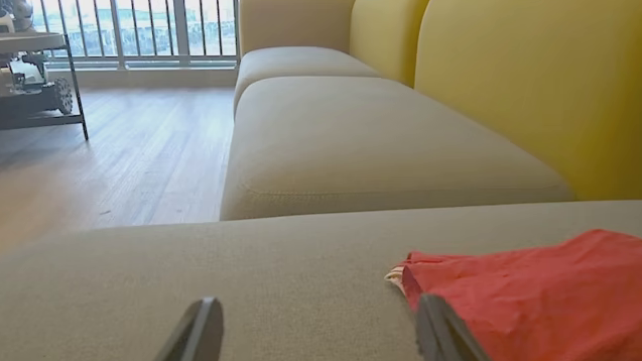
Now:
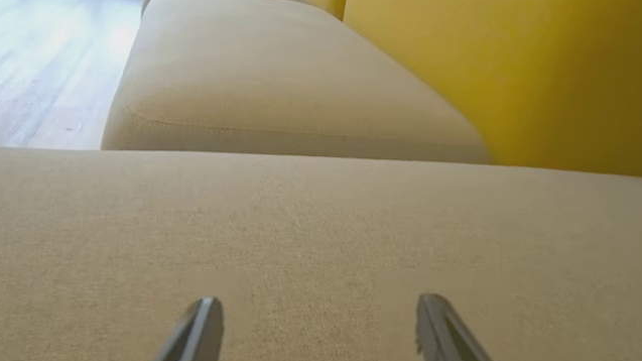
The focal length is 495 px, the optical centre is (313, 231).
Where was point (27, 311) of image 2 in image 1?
hidden
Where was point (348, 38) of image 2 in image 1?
[423, 104]
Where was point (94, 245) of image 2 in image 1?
[247, 288]
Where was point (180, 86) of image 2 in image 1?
[283, 162]
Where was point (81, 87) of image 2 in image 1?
[185, 173]
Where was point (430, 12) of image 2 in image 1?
[499, 71]
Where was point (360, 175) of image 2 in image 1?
[452, 220]
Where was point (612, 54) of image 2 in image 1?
out of view
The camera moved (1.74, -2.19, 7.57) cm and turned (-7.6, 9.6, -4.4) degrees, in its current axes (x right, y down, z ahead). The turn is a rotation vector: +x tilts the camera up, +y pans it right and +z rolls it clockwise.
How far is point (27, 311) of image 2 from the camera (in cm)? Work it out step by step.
In image 1: hidden, so can't triangulate
Depth by eye ≈ 25.4 cm
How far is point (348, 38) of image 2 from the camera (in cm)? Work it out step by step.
In image 1: (423, 104)
Lens distortion: small
Corrected for the turn = (423, 104) rotated by (7.6, -9.6, 4.4) degrees = (353, 41)
Disparity in x = 353 - 348 = 5 px, too small to triangulate
Depth by eye ≈ 110.5 cm
